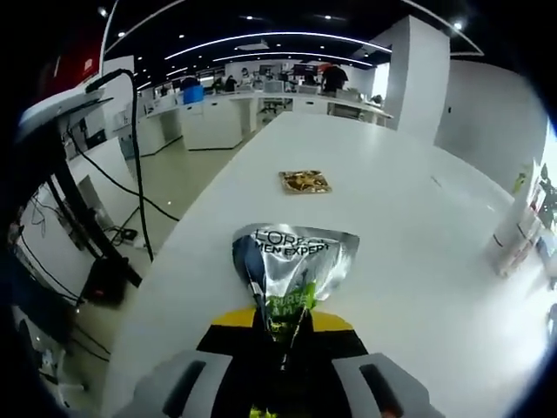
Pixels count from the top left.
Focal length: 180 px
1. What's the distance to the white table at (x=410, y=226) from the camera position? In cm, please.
20.0
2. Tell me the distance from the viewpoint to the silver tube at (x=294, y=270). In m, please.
0.120
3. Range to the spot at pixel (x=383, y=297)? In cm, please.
13.4
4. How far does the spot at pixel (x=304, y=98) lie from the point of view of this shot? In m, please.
1.681
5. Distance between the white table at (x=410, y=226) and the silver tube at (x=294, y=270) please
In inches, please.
7.0
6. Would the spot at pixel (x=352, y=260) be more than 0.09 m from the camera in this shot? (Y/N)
Y
